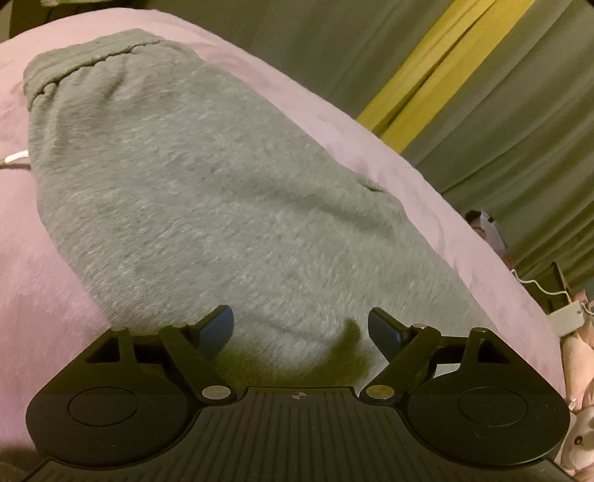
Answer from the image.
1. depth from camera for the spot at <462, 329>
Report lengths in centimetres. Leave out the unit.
23.9
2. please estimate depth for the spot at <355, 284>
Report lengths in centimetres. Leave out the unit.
19.2
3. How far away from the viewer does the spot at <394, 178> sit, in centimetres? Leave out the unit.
35.8
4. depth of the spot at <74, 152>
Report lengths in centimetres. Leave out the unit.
12.3
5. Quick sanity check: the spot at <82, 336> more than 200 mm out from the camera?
No
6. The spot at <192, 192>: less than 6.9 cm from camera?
No
